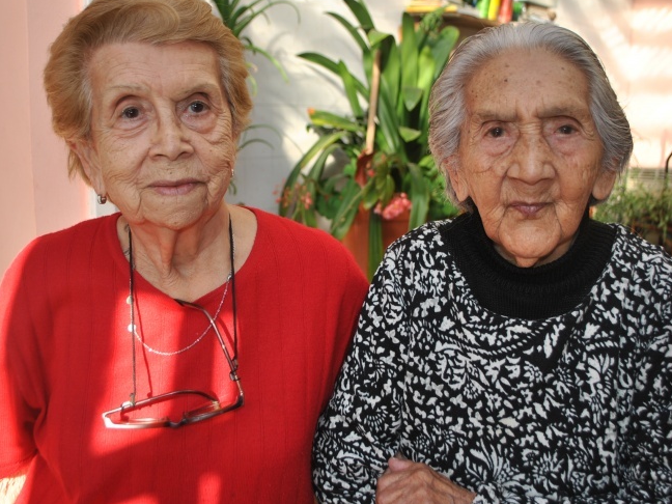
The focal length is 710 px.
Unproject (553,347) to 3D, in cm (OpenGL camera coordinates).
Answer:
(34, -15, -113)

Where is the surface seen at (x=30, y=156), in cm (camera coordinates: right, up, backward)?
(-97, 31, -221)

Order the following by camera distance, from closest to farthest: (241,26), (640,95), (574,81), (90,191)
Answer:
1. (574,81)
2. (90,191)
3. (241,26)
4. (640,95)

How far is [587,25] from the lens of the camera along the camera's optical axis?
668cm

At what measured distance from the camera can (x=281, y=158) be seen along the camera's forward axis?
4.17m

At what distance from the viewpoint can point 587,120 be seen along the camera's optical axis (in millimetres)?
1106

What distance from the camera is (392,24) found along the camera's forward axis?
4649mm

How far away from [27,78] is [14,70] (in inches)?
2.6

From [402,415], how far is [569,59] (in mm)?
643

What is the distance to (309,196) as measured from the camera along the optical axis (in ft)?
12.5

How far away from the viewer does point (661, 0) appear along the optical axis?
6935 millimetres

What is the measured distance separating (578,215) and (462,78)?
29 centimetres

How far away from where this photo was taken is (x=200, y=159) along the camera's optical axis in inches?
49.4

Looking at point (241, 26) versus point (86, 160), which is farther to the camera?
point (241, 26)

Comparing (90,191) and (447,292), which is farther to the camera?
(90,191)

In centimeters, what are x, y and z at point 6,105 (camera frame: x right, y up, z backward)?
(-106, 47, -223)

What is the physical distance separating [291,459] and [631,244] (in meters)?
0.69

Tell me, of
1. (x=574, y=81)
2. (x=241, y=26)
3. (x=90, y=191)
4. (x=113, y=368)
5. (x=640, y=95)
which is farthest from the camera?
(x=640, y=95)

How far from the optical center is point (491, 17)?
492 centimetres

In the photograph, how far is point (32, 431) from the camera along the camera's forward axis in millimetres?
1355

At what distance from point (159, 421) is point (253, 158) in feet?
9.48

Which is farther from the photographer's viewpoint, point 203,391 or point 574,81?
point 203,391

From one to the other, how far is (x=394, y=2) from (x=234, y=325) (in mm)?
3789
